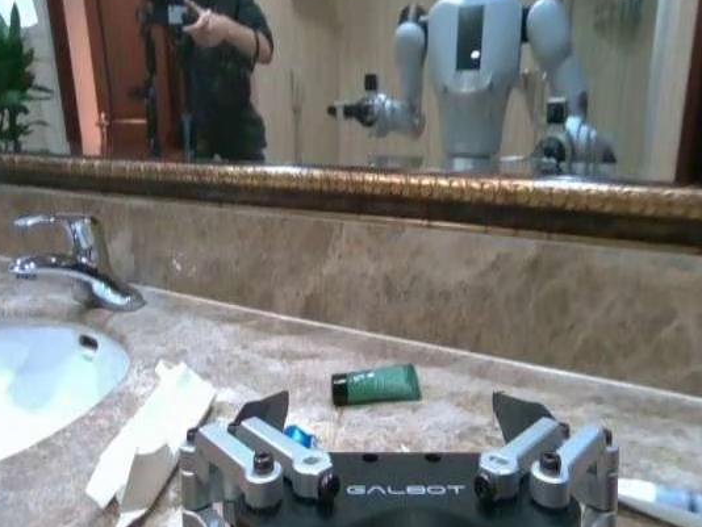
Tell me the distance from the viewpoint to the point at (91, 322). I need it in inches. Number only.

27.6

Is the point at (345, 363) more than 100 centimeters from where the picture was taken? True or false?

False

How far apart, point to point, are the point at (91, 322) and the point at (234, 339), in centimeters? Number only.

26.3

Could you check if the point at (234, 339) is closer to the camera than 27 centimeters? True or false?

False

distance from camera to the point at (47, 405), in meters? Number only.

0.556

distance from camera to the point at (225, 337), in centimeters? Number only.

62.5

